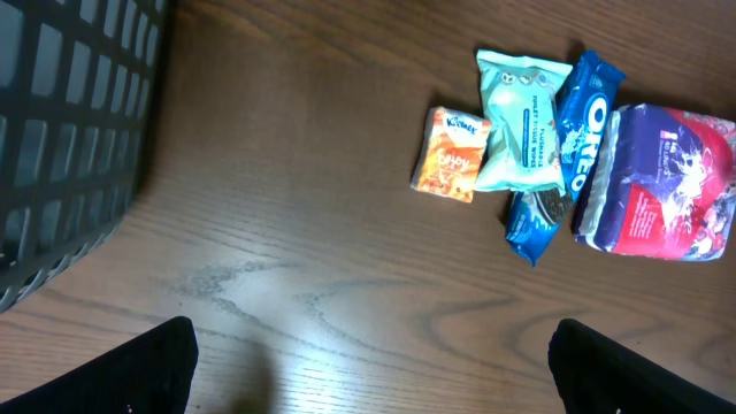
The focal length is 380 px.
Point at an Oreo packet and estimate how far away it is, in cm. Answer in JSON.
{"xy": [541, 207], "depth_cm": 33.4}
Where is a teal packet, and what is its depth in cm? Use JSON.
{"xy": [522, 79], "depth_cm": 31.1}
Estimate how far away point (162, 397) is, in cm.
8.4
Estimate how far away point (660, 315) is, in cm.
40.9
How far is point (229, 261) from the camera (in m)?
0.323
